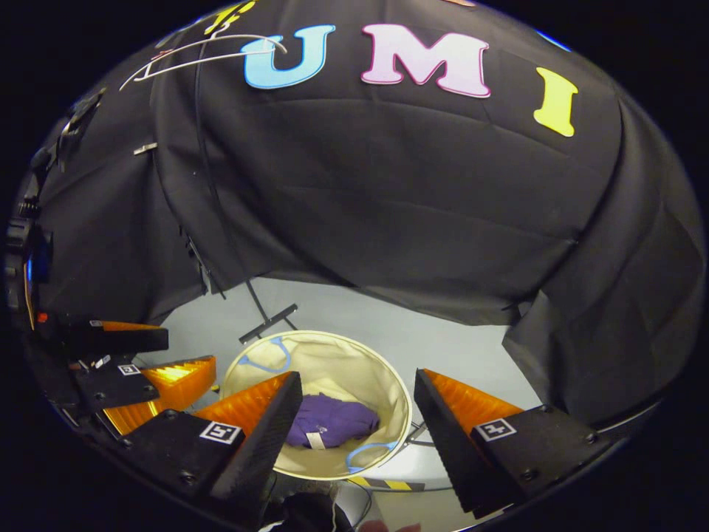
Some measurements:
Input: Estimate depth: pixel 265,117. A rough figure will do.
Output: That's 57 cm.
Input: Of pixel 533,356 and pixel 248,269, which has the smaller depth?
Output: Pixel 533,356 is closest.
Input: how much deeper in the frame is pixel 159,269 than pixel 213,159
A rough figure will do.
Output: Something like 20 cm.
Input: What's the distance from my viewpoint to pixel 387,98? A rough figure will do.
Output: It's roughly 47 cm from the lens.
